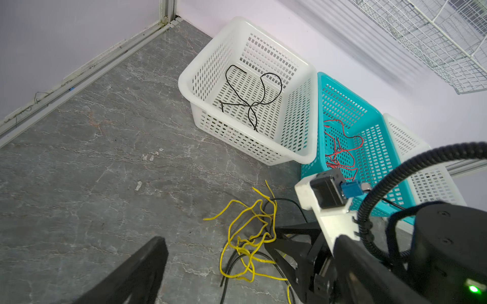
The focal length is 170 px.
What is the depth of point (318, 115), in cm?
38.1
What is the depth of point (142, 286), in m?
0.08
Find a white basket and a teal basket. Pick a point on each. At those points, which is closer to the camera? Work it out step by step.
White basket: at (242, 45), depth ≈ 49.3 cm
Teal basket: at (342, 106), depth ≈ 55.2 cm
Comparison: 49.3 < 55.2
Closer: white basket
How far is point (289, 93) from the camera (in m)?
0.53
